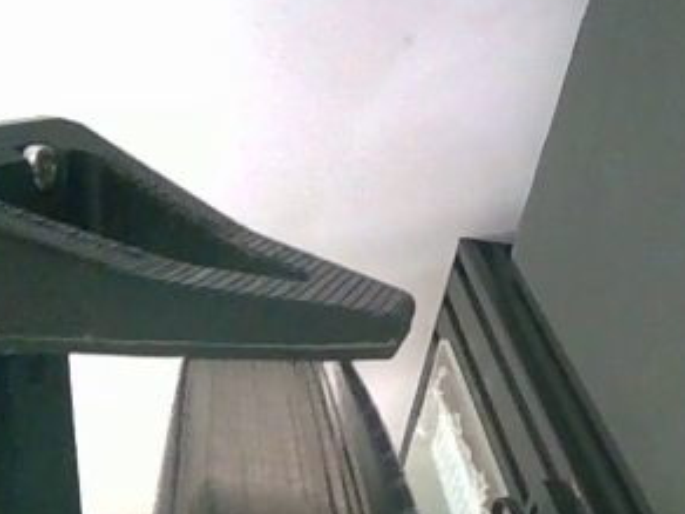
* **pixel (578, 144) z-depth:** 44.6 centimeters
* **pixel (376, 55) z-depth:** 53.6 centimeters
* **pixel (111, 494) z-depth:** 67.3 centimeters
* **pixel (503, 123) z-depth:** 56.5 centimeters
* **pixel (416, 172) z-depth:** 57.5 centimeters
* **pixel (498, 212) z-depth:** 59.4 centimeters
* **real distance pixel (353, 505) to pixel (503, 123):** 49.4 centimeters
